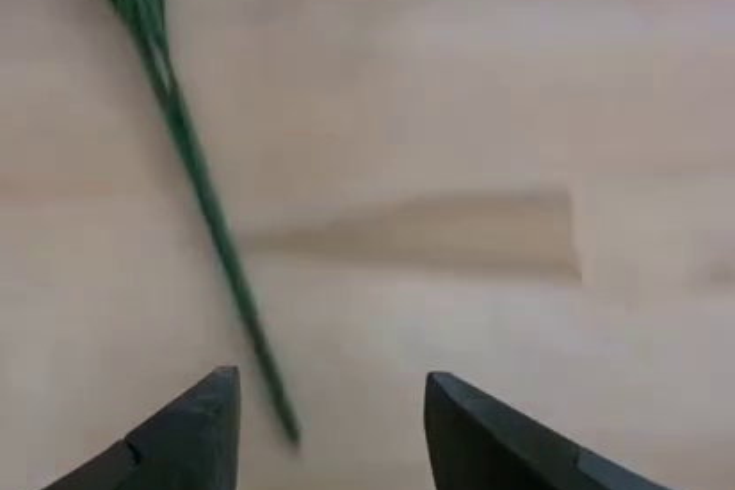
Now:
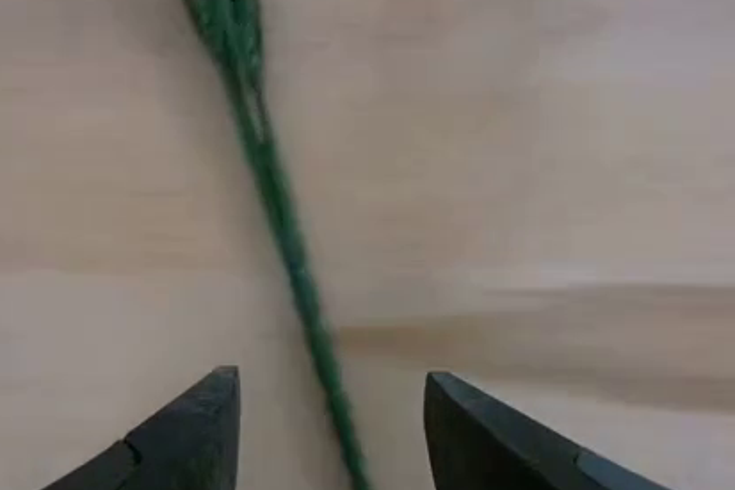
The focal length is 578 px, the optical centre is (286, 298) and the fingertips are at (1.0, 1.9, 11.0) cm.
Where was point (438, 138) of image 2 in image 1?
[311, 84]
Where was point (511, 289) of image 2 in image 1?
[371, 197]
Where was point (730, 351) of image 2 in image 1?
[521, 238]
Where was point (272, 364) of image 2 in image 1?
[189, 268]
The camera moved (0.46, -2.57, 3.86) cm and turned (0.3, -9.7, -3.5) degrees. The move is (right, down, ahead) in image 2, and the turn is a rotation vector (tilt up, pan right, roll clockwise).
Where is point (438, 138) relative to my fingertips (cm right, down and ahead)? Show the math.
Match in image 1: (311, 84)
Lens distortion: small
Corrected for the turn = (311, 84) rotated by (-0.3, 9.7, 3.5) degrees = (424, 87)
Disparity in y = 87 − 138 = -51 px
Pixels from centre = 87 − 298 = -211 px
Depth = (focal length × move down − pixels from centre × move ahead) ÷ disparity = (578 × (-2.57) − (-211) × 3.86) ÷ (-51) = (-1485.46 − (-814.46)) ÷ (-51) = -671 ÷ (-51) = 13.2 cm
Right of the camera = (x − centre x) × depth ÷ focal length = (438 − 286) × 13.2 ÷ 578 = 3.5 cm
Down from the camera = (y − centre y) × depth ÷ focal length = (138 − 298) × 13.2 ÷ 578 = -3.7 cm
Offset = (right, down, depth) − fingertips = (3.5, -3.7, 13.2) − (1.0, 1.9, 11.0) = (2.5, -5.6, 2.2) cm
Between the fingers? no
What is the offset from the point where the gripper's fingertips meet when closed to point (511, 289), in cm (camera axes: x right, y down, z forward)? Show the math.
Match in image 1: (371, 197)
Lens distortion: small
Corrected for the turn = (371, 197) rotated by (-0.3, 9.7, 3.5) degrees = (481, 205)
Disparity in y = 205 − 289 = -84 px
Pixels from centre = 205 − 298 = -93 px
Depth = (focal length × move down − pixels from centre × move ahead) ÷ disparity = (578 × (-2.57) − (-93) × 3.86) ÷ (-84) = (-1485.46 − (-358.98)) ÷ (-84) = -1126.48 ÷ (-84) = 13.4 cm
Right of the camera = (x − centre x) × depth ÷ focal length = (511 − 286) × 13.4 ÷ 578 = 5.2 cm
Down from the camera = (y − centre y) × depth ÷ focal length = (289 − 298) × 13.4 ÷ 578 = -0.2 cm
Offset = (right, down, depth) − fingertips = (5.2, -0.2, 13.4) − (1.0, 1.9, 11.0) = (4.2, -2.1, 2.4) cm
Between the fingers? no
